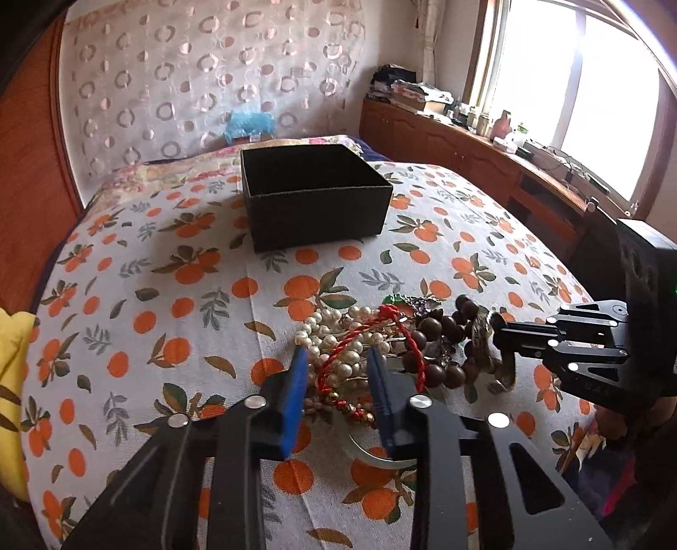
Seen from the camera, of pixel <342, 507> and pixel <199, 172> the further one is pixel <199, 172>.
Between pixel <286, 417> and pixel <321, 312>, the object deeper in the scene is pixel <321, 312>.
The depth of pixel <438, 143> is 138.2cm.
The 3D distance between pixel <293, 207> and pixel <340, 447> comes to 17.3cm.
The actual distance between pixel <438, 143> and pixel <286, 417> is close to 175.1cm.
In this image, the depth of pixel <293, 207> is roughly 19.8cm.
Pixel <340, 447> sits 12.6cm from the camera.
